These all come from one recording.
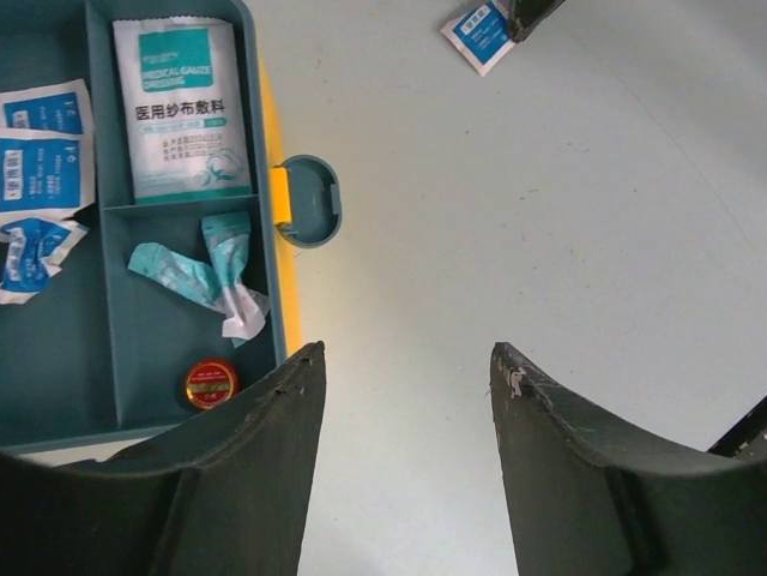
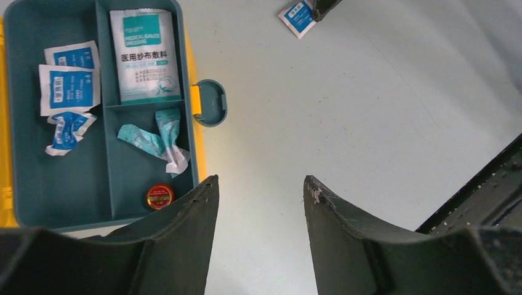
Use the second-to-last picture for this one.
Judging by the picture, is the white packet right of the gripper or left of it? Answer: Left
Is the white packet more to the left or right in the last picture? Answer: Left
